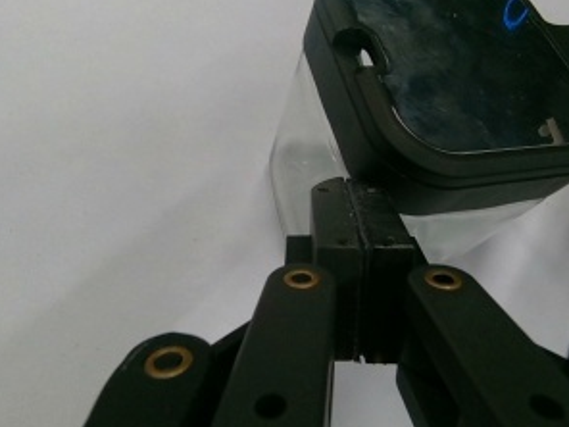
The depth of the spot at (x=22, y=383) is 12.7cm.
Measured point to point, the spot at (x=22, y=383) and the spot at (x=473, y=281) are 13.0cm apart.
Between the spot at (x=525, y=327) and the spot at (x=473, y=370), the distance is 14.4cm.
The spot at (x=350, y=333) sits 8.2cm from the camera.
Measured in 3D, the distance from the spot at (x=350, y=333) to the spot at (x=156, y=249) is 9.5cm.
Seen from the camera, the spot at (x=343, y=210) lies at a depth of 8.9cm.
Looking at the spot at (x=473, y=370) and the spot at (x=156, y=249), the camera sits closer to the spot at (x=473, y=370).
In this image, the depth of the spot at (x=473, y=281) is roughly 7.2cm.
